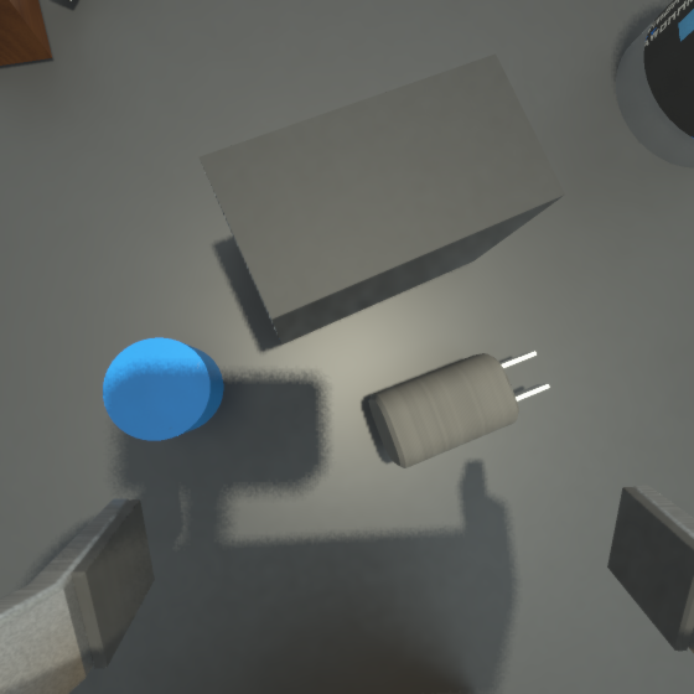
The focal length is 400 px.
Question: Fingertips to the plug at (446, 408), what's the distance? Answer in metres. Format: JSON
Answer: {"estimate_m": 0.052}

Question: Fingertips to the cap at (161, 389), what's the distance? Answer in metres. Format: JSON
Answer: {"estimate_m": 0.079}

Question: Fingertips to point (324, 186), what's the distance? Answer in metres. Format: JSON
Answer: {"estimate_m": 0.084}

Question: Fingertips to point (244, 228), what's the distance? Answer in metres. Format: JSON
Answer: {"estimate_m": 0.078}

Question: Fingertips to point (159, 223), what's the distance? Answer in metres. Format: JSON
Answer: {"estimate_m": 0.133}

